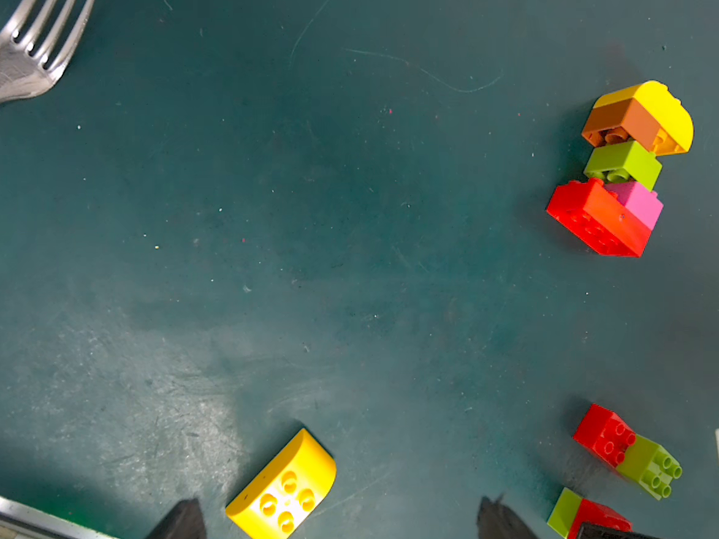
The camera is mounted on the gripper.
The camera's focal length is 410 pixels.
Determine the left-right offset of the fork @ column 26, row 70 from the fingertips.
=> 14.5 cm to the left
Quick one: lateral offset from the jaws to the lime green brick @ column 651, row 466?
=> 22.4 cm to the right
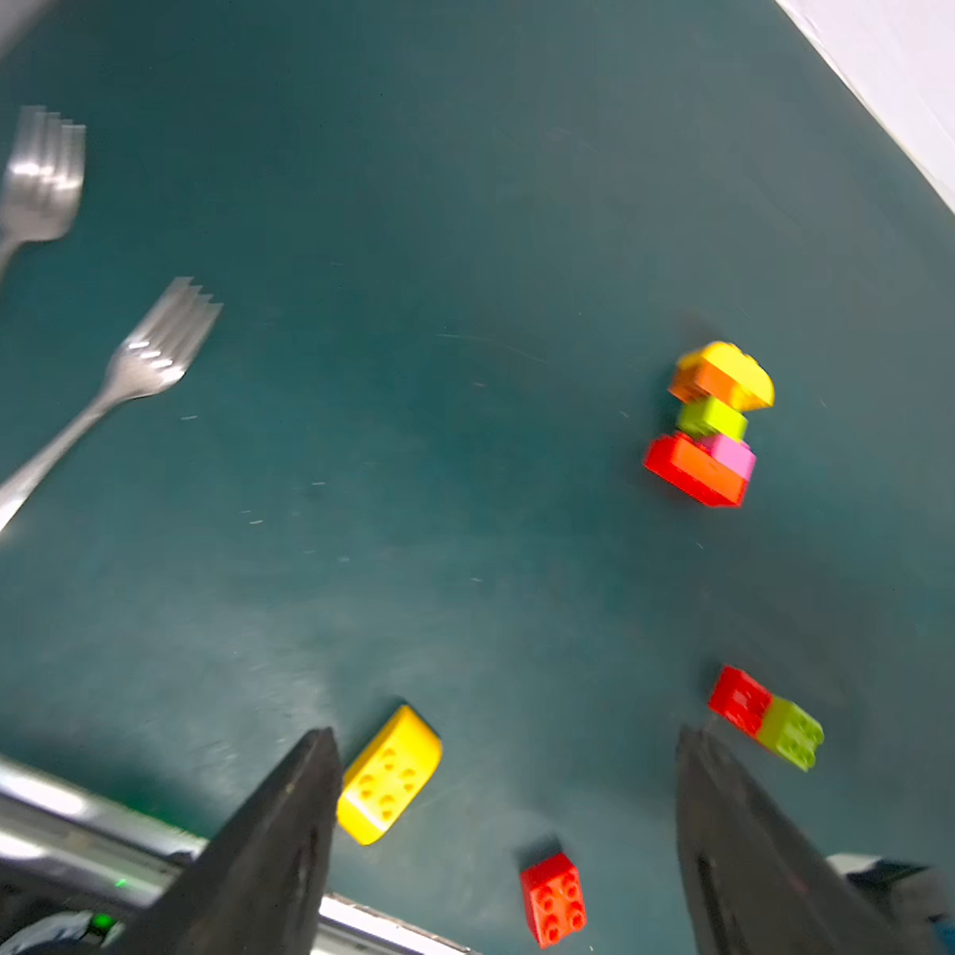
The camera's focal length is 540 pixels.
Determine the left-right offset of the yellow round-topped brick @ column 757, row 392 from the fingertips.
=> 16.8 cm to the right
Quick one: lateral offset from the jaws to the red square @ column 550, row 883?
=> 2.2 cm to the right
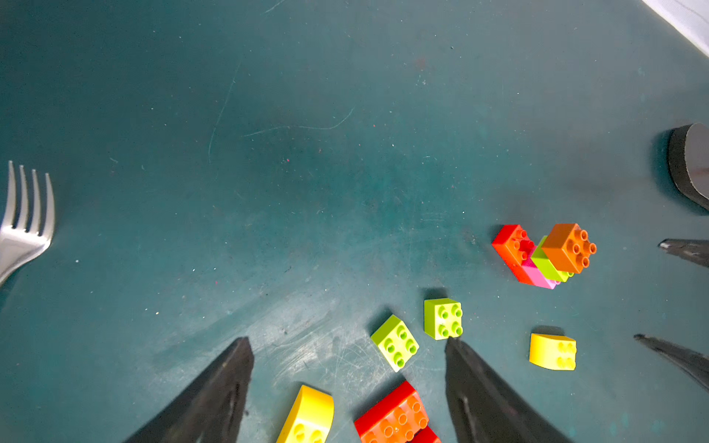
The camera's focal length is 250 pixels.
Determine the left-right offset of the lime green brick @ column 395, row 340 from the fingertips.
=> 4.1 cm to the right
